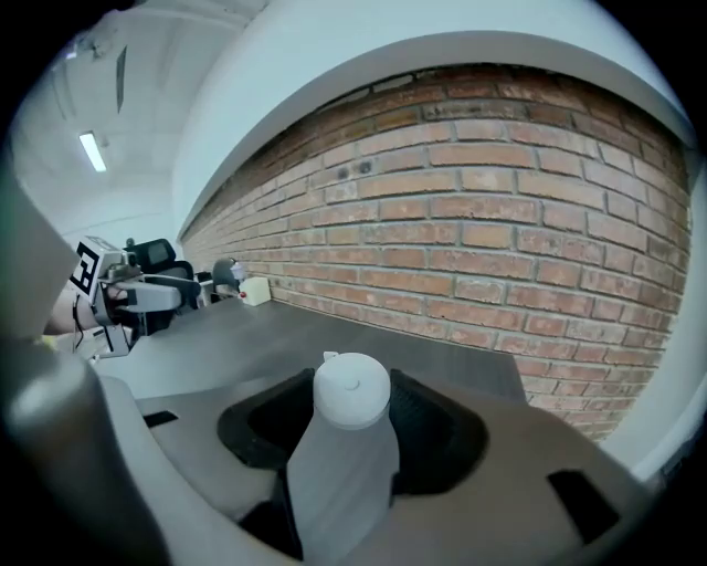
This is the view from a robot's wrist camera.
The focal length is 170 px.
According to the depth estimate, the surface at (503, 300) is 299 millimeters from the camera.
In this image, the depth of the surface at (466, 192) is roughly 288 millimeters.
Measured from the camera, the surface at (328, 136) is 409 millimeters away.
